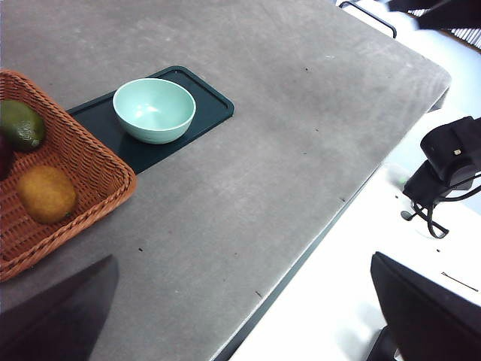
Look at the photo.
### Suppose the left side of the image were blacked out. Would the basket at (x=104, y=180) be hidden?
yes

### With the camera held level facing north, which way from centre lies the basket at (x=104, y=180), west or east?
west

